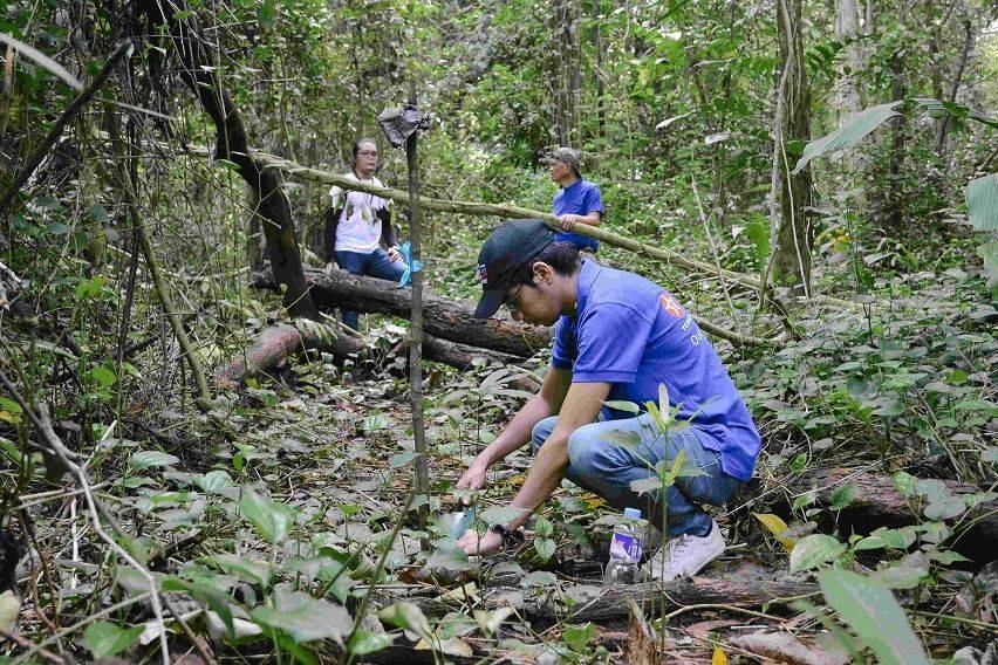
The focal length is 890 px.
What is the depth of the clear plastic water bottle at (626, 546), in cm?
277.9
